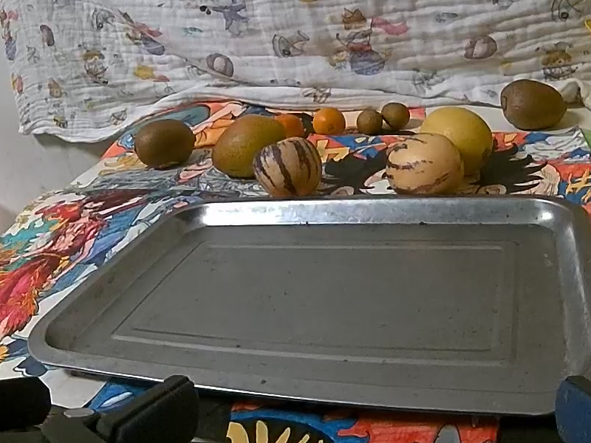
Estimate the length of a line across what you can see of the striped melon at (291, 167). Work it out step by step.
Physical size ~ 5.2 cm
Endpoints: (254, 171), (321, 165)
Size in the image = sqrt((321 - 254)**2 + (171 - 165)**2) = 67 px
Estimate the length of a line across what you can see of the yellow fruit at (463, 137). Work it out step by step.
Physical size ~ 5.8 cm
Endpoints: (434, 110), (486, 160)
Size in the image = sqrt((486 - 434)**2 + (160 - 110)**2) = 72 px
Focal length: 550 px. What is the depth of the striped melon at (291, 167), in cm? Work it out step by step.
Distance = focal length * physical size / size in the image = 550 * 5.2 / 67 = 42.7 cm
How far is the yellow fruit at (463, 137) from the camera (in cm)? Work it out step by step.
Distance = focal length * physical size / size in the image = 550 * 5.8 / 72 = 44.3 cm
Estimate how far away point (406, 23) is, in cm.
57.0
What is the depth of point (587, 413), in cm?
11.0
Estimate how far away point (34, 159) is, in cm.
83.1
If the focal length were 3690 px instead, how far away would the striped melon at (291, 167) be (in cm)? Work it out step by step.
Distance = focal length * physical size / size in the image = 3690 * 5.2 / 67 = 286.4 cm
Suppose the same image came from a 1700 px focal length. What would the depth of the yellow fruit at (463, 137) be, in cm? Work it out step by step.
Distance = focal length * physical size / size in the image = 1700 * 5.8 / 72 = 136.9 cm
